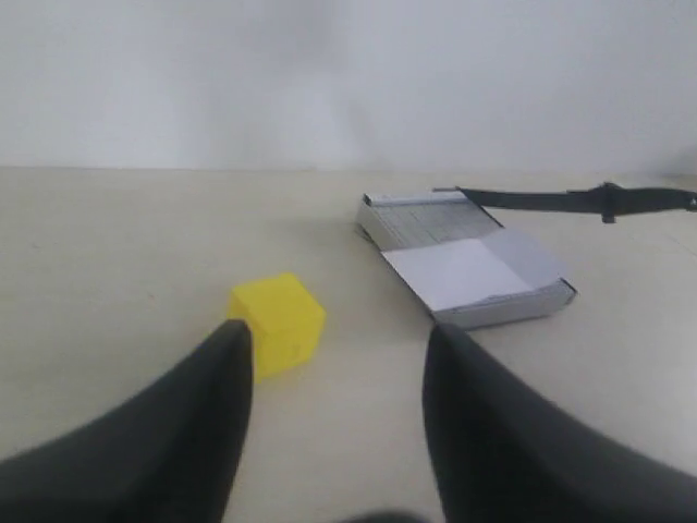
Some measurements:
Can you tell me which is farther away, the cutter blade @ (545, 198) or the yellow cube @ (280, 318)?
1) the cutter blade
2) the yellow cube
1
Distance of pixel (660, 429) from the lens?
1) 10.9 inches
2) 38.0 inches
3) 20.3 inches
3
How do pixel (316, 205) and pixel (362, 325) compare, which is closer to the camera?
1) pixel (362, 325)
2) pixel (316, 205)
1
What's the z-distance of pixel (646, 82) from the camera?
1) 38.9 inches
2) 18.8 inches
1
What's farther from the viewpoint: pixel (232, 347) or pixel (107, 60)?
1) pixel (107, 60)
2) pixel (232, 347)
1
